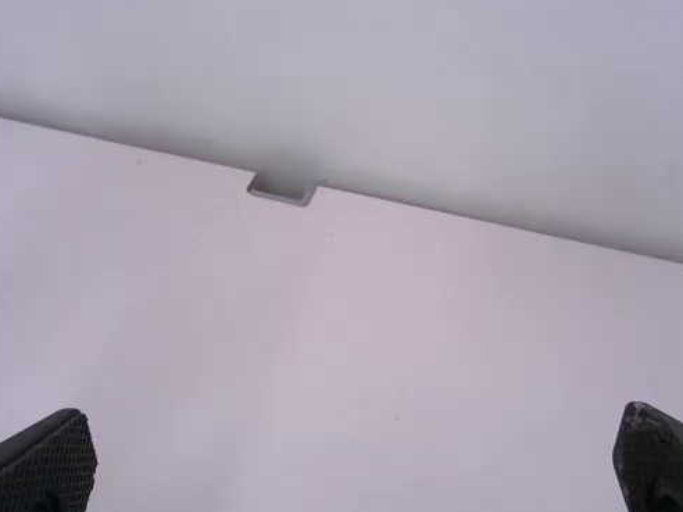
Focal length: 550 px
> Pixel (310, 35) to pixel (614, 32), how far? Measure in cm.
22.8 cm
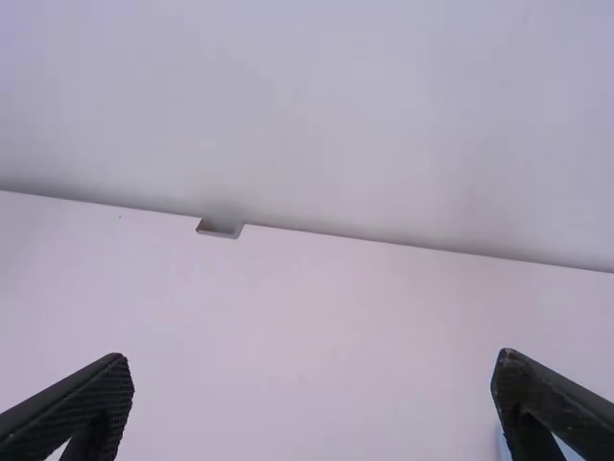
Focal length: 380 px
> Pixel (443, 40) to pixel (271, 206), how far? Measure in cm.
29.9 cm
